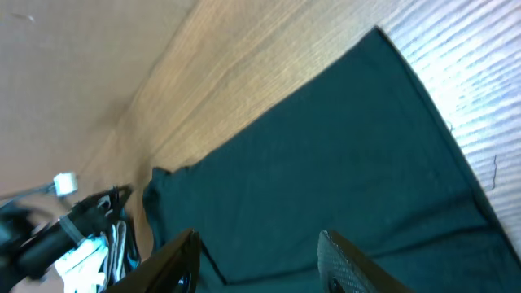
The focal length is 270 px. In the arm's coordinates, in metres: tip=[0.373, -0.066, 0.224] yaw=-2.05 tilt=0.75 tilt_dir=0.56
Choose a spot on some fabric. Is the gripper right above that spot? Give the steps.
Fabric: at (346, 163)
Spot straight below the gripper: (398, 166)
Offset right in the image ≈ -0.056 m
Offset up in the image ≈ -0.003 m
Image right, in the arm's axes = (cos(yaw), sin(yaw)) = (cos(-2.05), sin(-2.05)) = (-0.461, -0.887)
Image up, in the arm's axes = (-sin(yaw), cos(yaw)) = (0.887, -0.461)
Move = offset right × image right + offset up × image up = -0.056 × (-0.461, -0.887) + (-0.003) × (0.887, -0.461) = (0.023, 0.051) m
Goal = tip + move = (0.373, -0.066) + (0.023, 0.051) = (0.396, -0.015) m
Distance to move = √(0.023² + 0.051²) = 0.056 m
Lined up (within 0.02 m)? 0.056 ≥ 0.02, so no
